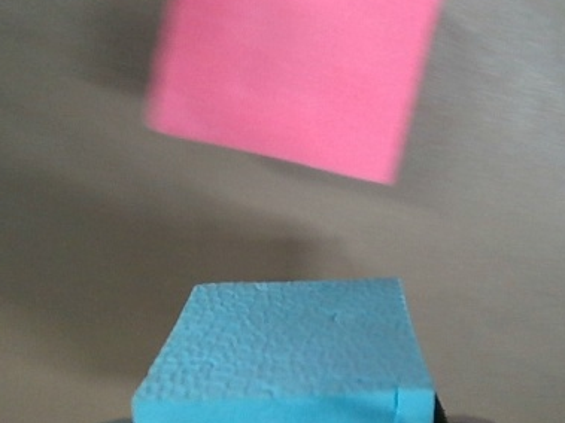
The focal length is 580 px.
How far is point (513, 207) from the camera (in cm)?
21.1
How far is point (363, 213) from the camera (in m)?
0.21
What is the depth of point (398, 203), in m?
0.21
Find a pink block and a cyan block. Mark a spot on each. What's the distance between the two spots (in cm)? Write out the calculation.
Pink block: at (301, 11), depth ~ 13.2 cm
Cyan block: at (282, 405), depth ~ 11.1 cm
Difference in the image plane ~ 8.2 cm
Depth difference = 13.2 - 11.1 = 2.1 cm
Distance = sqrt(difference in the image plane**2 + depth difference**2) = sqrt(8.2**2 + 2.1**2) = 8.5 cm
